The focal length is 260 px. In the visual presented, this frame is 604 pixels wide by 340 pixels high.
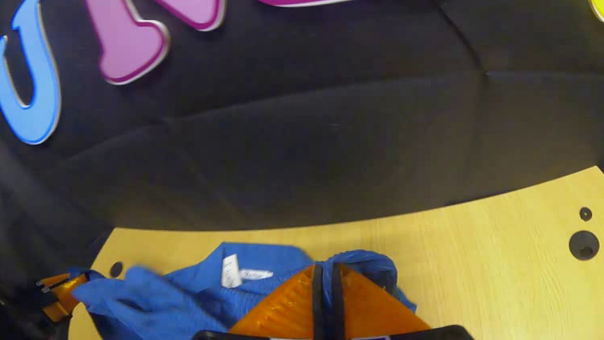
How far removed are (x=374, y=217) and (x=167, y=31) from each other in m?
0.380

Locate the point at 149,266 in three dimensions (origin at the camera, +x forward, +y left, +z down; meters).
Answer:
(0.438, 0.326, 0.232)

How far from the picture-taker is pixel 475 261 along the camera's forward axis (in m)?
0.260

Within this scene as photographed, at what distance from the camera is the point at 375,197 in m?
0.337

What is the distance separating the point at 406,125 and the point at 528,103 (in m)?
0.160

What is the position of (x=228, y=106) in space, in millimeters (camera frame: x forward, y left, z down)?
(240, 73, -70)

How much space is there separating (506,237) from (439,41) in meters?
0.305

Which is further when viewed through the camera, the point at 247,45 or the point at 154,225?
the point at 154,225

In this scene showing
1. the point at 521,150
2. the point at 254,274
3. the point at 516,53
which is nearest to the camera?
the point at 516,53

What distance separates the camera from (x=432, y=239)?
12.42 inches

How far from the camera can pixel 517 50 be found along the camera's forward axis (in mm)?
157

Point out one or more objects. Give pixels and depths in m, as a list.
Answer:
- label (231, 270): 0.372 m
- garment (171, 305): 0.302 m
- light wooden table (499, 266): 0.237 m

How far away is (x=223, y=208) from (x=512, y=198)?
0.465 meters

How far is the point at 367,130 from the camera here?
0.824 feet

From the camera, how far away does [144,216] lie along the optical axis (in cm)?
45.9

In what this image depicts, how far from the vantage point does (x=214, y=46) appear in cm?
18.9

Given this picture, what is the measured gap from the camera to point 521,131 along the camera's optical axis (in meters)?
0.230

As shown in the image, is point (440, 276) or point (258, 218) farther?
point (258, 218)
